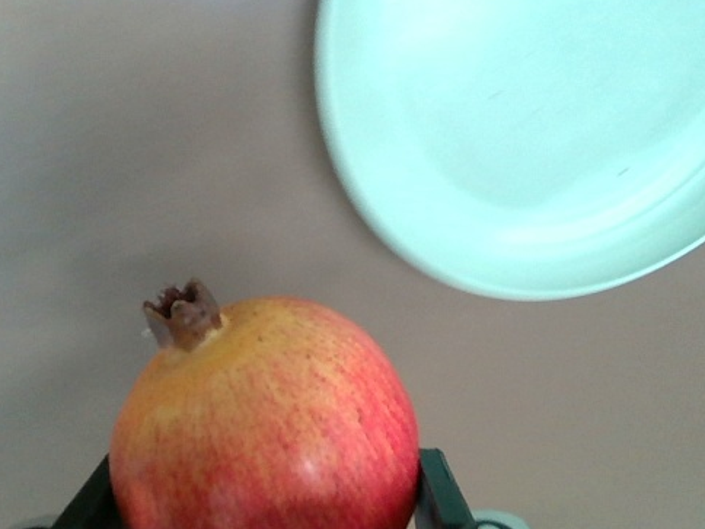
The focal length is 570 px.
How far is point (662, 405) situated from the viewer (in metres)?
0.357

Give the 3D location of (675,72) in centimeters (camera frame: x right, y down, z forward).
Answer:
(14.2, -8.5, 25.7)

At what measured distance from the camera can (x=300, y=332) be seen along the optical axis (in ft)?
0.436

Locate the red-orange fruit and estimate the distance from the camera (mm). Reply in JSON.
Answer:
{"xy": [264, 452], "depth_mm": 113}

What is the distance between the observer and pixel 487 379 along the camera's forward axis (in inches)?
12.79

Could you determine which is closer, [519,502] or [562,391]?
[562,391]

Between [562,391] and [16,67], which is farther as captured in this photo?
[562,391]

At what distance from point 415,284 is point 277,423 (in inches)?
7.07

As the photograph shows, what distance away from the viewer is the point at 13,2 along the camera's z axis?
203 millimetres

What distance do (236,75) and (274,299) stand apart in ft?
0.403

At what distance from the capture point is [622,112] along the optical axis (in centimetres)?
26.2

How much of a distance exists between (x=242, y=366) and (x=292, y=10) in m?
0.157

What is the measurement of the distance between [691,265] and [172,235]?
0.269 meters

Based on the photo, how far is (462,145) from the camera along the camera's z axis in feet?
0.837

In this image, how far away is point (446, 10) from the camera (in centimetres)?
22.9

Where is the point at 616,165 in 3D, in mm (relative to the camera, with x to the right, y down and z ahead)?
(124, -47, 273)

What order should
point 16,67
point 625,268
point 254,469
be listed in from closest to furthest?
point 254,469, point 16,67, point 625,268

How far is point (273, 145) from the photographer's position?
244 millimetres
